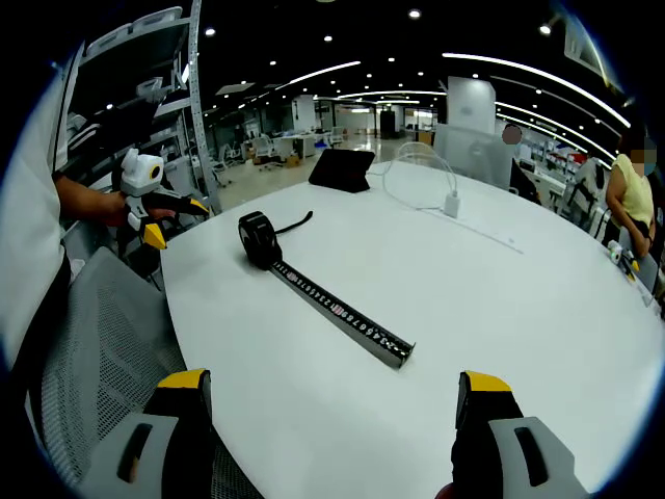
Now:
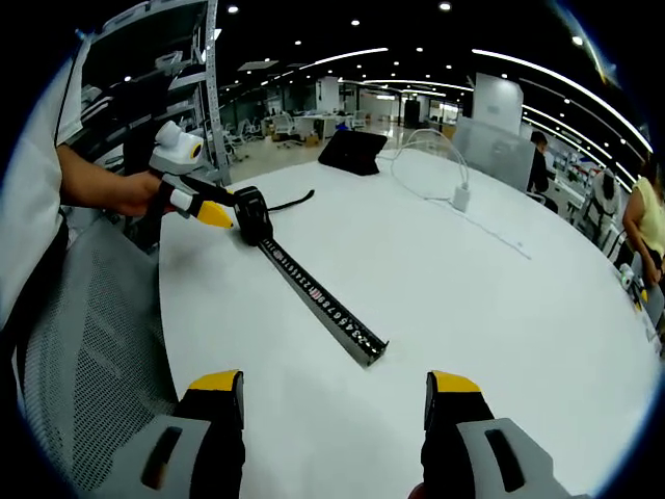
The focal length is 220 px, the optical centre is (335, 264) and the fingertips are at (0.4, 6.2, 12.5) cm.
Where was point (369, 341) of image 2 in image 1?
[397, 346]
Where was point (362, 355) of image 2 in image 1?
[393, 358]
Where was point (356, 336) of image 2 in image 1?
[384, 343]
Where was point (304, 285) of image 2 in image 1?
[325, 303]
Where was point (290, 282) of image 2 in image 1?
[309, 301]
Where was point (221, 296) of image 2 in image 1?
[238, 319]
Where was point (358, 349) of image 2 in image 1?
[389, 354]
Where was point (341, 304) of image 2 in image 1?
[364, 316]
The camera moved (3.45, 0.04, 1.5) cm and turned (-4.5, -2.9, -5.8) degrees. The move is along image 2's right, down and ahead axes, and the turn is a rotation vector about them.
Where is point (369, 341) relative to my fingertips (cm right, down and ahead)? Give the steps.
Same point in image 1: (397, 346)
Lens distortion: too large to triangulate
Depth by eye ≈ 20.1 cm
Right of the camera ≈ 3.3 cm
Down from the camera ≈ 7.4 cm
From the fingertips = (right, down, depth) - fingertips = (3.3, 7.4, 20.1) - (0.4, 6.2, 12.5) = (2.9, 1.2, 7.6) cm
Between the fingers? no
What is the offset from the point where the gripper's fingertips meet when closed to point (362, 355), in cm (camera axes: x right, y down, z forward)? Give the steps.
Same point in image 1: (393, 358)
Lens distortion: too large to triangulate
Depth by eye ≈ 19.5 cm
Right of the camera ≈ 2.5 cm
Down from the camera ≈ 8.5 cm
From the fingertips = (right, down, depth) - fingertips = (2.5, 8.5, 19.5) - (0.4, 6.2, 12.5) = (2.1, 2.3, 7.0) cm
Between the fingers? no
